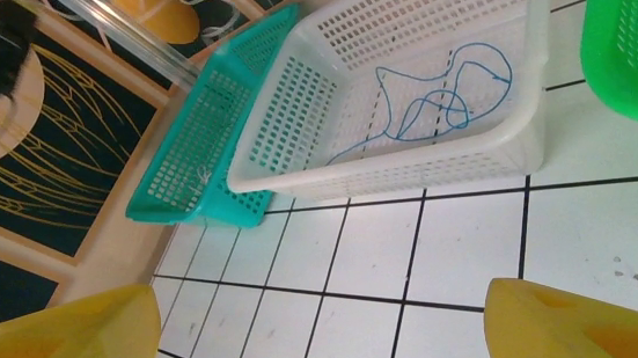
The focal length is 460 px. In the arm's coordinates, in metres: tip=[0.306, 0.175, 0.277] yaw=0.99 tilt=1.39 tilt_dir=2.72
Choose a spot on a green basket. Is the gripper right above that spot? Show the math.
Green basket: pixel (631, 21)
Going straight down, the gripper lands: below the image
Error right in the image ≈ 0.123 m
Error up in the image ≈ 0.230 m
Image right, in the arm's axes = (cos(yaw), sin(yaw)) = (cos(0.99), sin(0.99)) = (0.549, 0.836)
Image up, in the arm's axes = (-sin(yaw), cos(yaw)) = (-0.836, 0.549)
Move = error right × image right + error up × image up = 0.123 × (0.549, 0.836) + 0.230 × (-0.836, 0.549) = (-0.125, 0.229) m
Target = tip + move = (0.306, 0.175) + (-0.125, 0.229) = (0.181, 0.404) m
Length of the move = √((-0.125)² + 0.229²) = 0.261 m
Lined up (within 0.02 m)? 0.261 ≥ 0.02, so no
